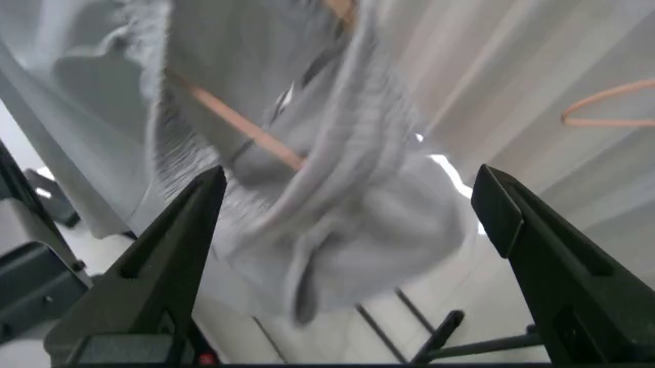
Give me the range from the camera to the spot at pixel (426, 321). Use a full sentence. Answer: The distance from the camera to the spot at pixel (426, 321) is 42.7in.
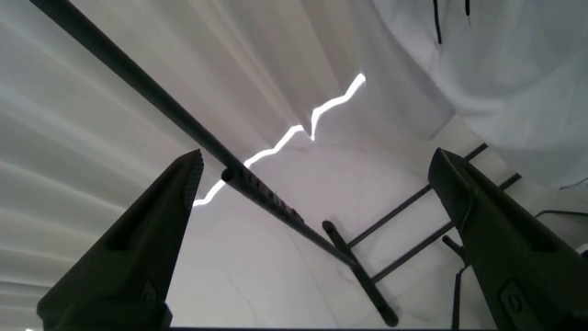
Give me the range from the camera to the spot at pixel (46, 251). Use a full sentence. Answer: The distance from the camera to the spot at pixel (46, 251) is 47.0in.
